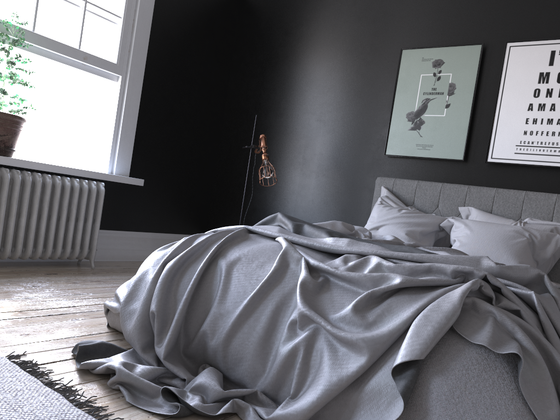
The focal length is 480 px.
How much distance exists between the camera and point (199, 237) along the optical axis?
276 cm

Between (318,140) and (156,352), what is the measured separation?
3.64 meters

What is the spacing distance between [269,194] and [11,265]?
277cm

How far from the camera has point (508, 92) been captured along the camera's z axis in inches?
166

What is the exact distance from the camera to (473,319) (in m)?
1.79

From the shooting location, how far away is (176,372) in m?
2.11

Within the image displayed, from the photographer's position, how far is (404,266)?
2.06 meters

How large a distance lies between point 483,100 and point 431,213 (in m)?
1.12

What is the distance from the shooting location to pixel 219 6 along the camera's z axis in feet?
19.4

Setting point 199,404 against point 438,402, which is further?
point 199,404

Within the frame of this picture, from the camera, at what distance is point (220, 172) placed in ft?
20.4

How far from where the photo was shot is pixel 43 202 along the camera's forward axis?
415 cm

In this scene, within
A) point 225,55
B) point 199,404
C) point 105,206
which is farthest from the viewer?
point 225,55

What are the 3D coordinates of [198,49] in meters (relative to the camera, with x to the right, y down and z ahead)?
(-0.97, -2.02, 5.76)

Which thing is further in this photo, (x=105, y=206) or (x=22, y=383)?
(x=105, y=206)

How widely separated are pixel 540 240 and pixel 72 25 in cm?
434

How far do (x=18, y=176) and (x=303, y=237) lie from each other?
2.59 meters

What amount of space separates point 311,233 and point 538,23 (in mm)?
3017

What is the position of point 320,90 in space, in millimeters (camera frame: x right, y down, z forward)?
(449, -1443, 5414)

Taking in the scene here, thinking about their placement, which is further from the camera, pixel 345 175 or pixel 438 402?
pixel 345 175

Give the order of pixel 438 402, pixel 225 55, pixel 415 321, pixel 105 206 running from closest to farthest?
pixel 438 402 < pixel 415 321 < pixel 105 206 < pixel 225 55

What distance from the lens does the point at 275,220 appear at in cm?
312

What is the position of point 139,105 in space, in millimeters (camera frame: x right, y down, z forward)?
(-1508, -1224, 5212)
